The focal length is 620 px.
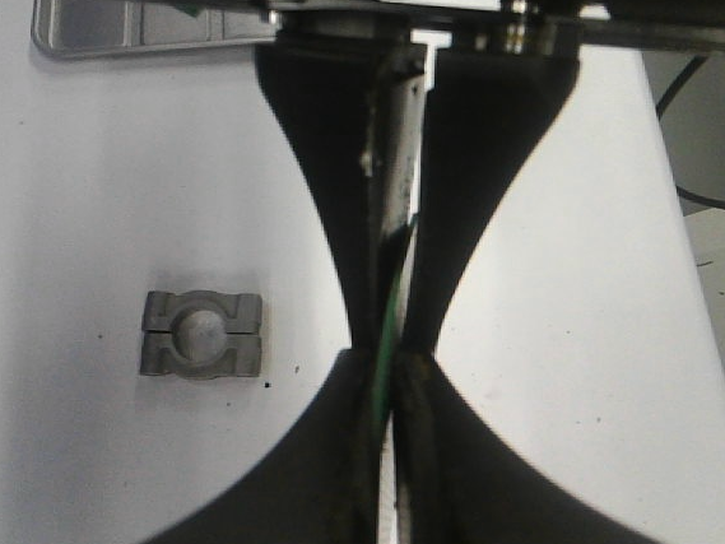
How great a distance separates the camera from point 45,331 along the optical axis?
11.94 inches

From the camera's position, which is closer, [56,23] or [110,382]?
[110,382]

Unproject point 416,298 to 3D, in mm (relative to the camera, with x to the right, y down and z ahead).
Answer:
(10, 5, 120)

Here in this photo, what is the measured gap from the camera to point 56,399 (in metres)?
0.295

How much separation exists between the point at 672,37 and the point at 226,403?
0.802 feet

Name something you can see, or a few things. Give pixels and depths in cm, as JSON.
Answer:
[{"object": "board", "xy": [382, 382], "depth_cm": 11.5}]

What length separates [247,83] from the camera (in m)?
0.338

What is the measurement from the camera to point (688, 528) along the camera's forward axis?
0.274 m

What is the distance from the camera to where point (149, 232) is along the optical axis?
0.316 m

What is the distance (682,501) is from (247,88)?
291mm

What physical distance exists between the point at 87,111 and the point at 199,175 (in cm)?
7.1

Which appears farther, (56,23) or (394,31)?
(56,23)

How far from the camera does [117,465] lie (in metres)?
0.287

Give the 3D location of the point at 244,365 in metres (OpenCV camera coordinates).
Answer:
(-0.053, 0.042, 0.286)

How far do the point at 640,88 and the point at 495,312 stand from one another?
0.490ft

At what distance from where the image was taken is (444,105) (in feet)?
0.321

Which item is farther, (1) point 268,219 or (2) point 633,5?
(1) point 268,219

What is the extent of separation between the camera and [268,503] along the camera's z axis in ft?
0.231
